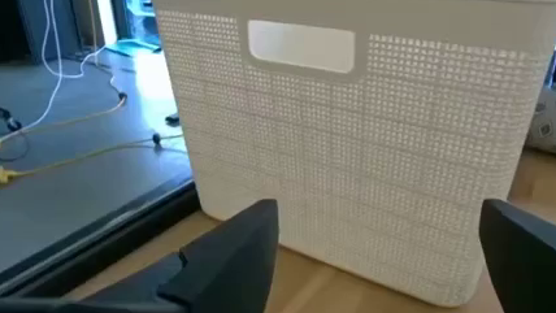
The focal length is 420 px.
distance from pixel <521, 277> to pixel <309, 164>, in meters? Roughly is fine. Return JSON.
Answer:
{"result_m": 0.22}
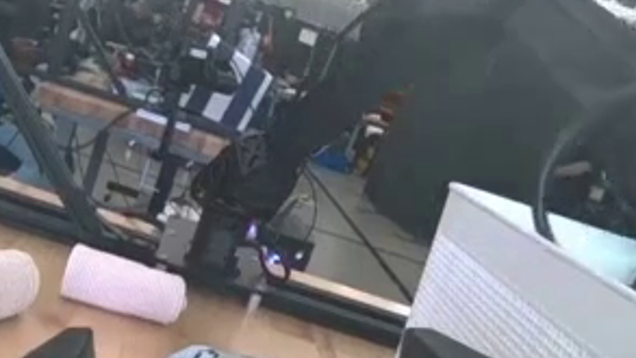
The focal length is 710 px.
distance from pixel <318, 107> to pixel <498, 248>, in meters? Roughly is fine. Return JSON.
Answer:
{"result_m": 0.36}
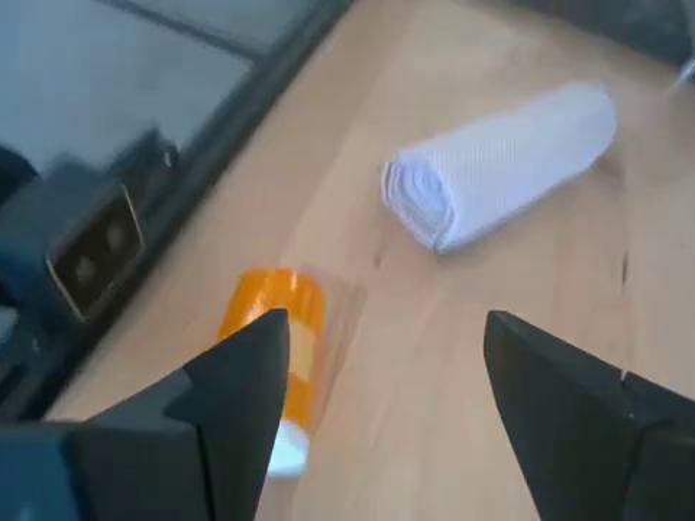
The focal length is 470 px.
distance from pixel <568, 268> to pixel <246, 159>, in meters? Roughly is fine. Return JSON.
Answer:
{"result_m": 0.19}
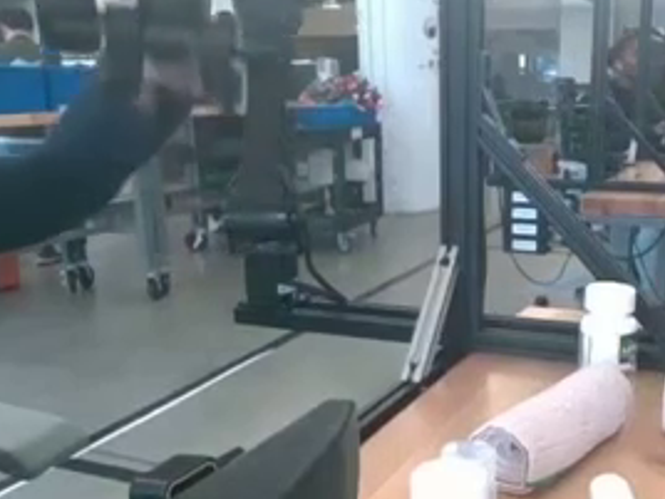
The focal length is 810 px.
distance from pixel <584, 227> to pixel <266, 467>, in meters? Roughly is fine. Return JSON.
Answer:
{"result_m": 0.72}
